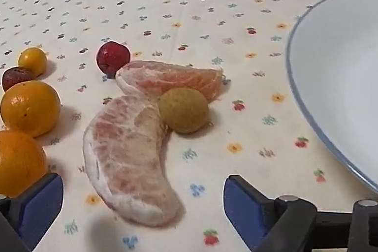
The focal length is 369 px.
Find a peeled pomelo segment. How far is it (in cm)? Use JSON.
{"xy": [128, 161], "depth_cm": 18.5}
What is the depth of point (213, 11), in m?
0.320
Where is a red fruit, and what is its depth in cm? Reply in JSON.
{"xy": [113, 57], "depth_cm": 26.3}
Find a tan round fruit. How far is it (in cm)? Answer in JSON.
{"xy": [184, 110], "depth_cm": 20.0}
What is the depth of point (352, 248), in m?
0.063
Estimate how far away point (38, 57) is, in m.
0.292
